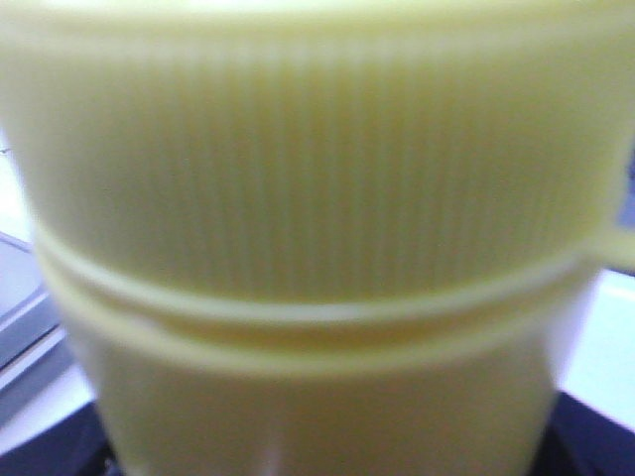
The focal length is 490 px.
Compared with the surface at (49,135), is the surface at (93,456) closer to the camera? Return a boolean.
True
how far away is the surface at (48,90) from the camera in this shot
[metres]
0.178
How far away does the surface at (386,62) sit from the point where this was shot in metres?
0.153
